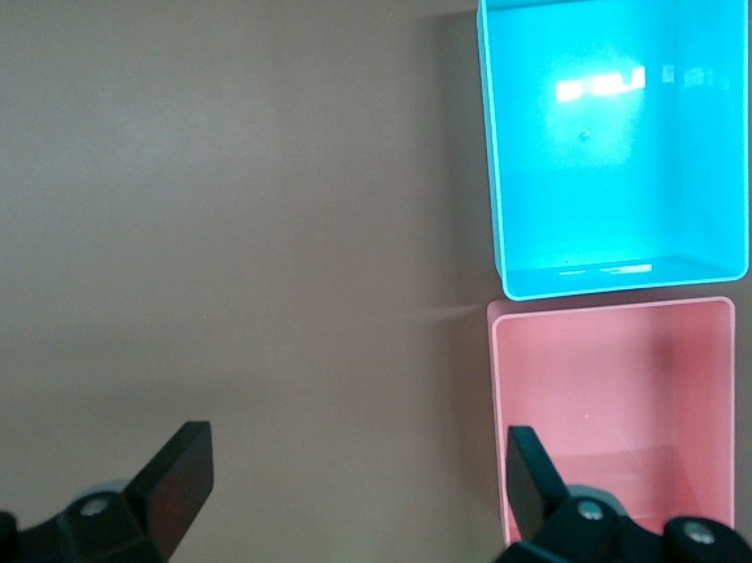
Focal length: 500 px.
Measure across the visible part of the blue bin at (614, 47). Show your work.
Real size ≈ 24.4 cm
Edge pixels: (485, 128), (747, 108)
Size in pixels = sqrt((747 - 485)^2 + (128 - 108)^2) = 263 px
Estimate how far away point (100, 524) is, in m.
0.101
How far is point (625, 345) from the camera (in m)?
0.598
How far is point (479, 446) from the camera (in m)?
0.621
